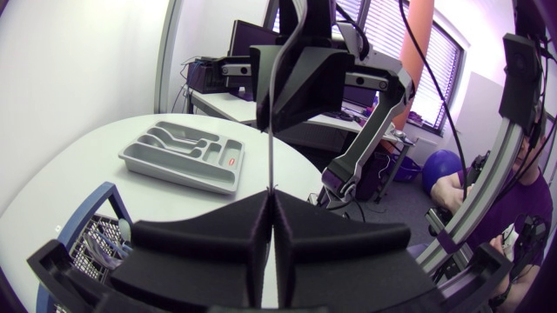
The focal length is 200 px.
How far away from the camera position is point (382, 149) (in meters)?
1.674

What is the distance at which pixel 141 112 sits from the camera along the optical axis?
1045 mm

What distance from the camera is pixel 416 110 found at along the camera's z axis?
8.733 feet

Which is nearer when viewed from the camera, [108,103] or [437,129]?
[108,103]

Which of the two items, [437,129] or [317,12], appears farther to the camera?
[437,129]

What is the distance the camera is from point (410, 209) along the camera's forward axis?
1739 millimetres

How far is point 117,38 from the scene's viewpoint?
61.2 centimetres

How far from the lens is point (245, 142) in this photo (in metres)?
0.816

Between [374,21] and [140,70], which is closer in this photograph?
[140,70]

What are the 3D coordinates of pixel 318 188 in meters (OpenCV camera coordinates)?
(0.159, 0.156, 0.634)

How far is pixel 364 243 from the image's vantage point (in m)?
0.038

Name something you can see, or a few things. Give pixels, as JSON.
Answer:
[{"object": "fork", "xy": [271, 130]}]

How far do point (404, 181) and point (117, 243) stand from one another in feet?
9.903

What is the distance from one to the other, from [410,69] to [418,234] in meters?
1.896

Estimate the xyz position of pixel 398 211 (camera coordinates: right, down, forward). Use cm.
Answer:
(135.9, 74.6, 168.4)

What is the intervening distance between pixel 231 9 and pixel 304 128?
5.502 feet

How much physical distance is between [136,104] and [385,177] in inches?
95.91

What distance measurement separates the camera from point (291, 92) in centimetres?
9.6
